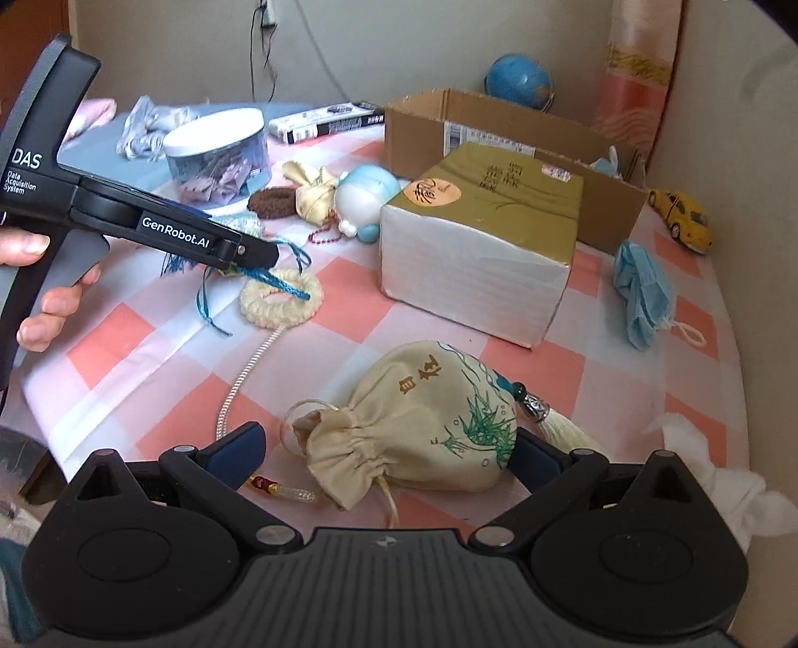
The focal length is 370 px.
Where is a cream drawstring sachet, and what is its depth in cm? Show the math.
Location: (424, 424)
Edge pixels: (296, 438), (517, 407)
Size in pixels = sqrt((517 - 296)^2 + (438 - 407)^2) = 223 px
Real size: about 7.5 cm
Depth = focal length * real size / size in pixels = 370 * 7.5 / 223 = 12.4 cm
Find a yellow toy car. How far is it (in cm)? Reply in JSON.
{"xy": [683, 220], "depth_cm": 27.7}
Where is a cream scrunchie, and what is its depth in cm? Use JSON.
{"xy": [281, 299], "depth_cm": 19.6}
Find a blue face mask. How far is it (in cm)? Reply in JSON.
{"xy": [641, 294], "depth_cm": 17.8}
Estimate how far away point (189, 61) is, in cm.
136.8
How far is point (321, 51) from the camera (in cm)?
115.2
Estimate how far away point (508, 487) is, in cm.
13.9
